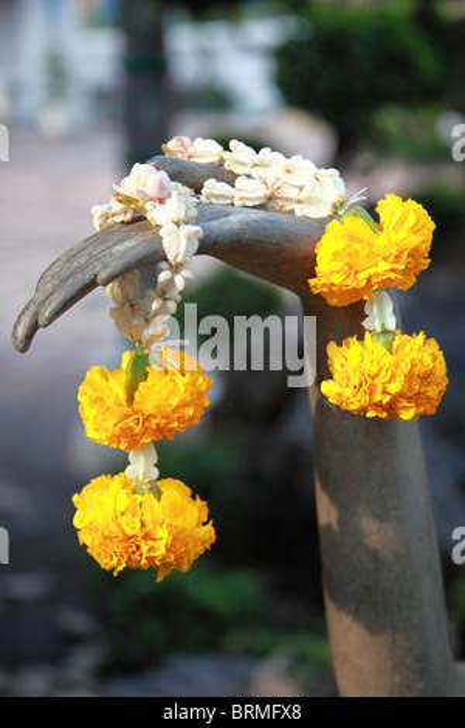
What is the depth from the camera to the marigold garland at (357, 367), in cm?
53.3
